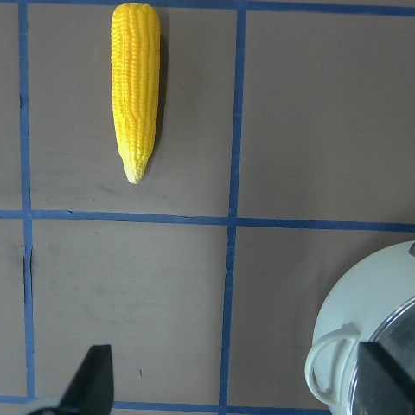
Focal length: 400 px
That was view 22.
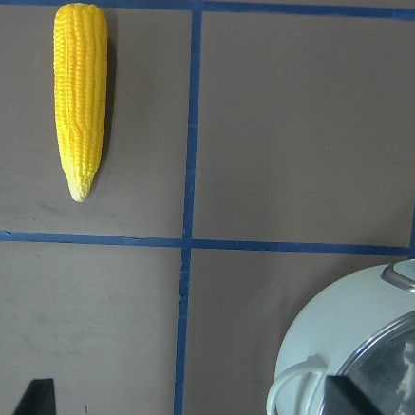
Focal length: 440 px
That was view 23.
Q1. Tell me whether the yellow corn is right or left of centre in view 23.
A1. left

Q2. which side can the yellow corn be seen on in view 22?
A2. left

